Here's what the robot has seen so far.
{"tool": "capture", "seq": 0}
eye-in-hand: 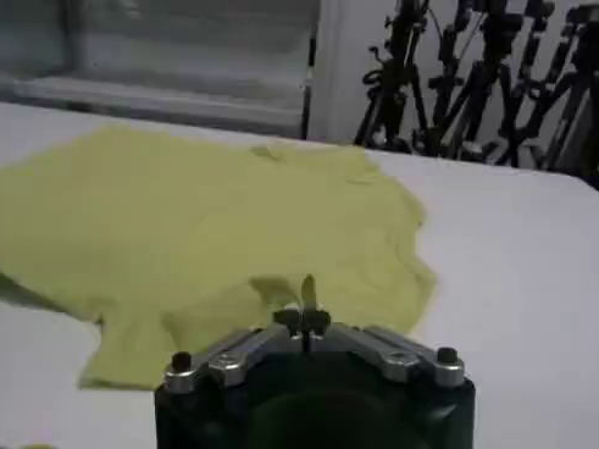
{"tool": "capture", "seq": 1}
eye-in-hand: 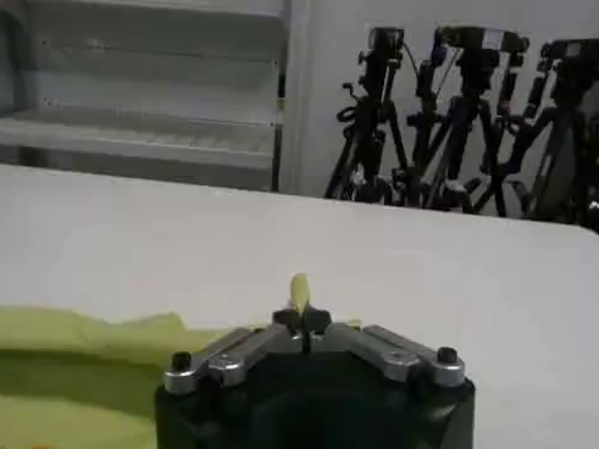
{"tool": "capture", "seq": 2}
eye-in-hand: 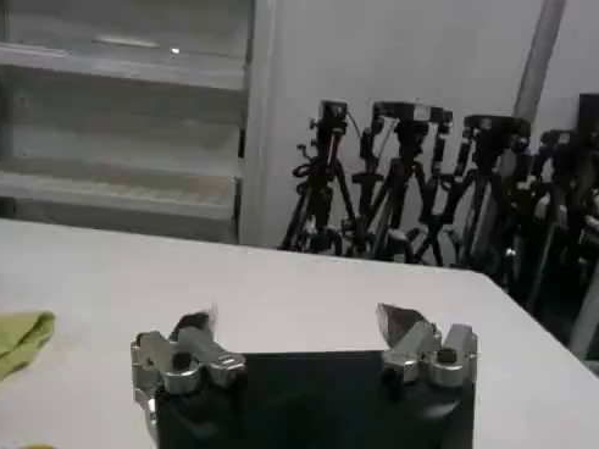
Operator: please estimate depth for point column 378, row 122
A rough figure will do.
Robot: 123 centimeters
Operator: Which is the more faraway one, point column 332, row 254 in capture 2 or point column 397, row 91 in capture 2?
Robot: point column 397, row 91 in capture 2
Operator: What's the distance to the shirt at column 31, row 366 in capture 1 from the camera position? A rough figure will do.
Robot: 25 centimeters
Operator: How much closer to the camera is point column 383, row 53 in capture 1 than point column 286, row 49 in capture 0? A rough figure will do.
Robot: 43 centimeters
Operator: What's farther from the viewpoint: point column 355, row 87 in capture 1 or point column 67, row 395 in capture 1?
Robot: point column 355, row 87 in capture 1
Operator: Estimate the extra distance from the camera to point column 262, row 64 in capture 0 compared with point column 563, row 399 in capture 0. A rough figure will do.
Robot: 119 centimeters
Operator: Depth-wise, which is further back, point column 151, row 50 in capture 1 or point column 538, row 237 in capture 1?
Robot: point column 151, row 50 in capture 1
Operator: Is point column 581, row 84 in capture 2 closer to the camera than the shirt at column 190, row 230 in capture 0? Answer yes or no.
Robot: no
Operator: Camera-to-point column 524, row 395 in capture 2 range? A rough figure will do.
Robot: 41 centimeters
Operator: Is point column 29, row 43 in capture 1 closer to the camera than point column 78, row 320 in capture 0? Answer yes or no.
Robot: no
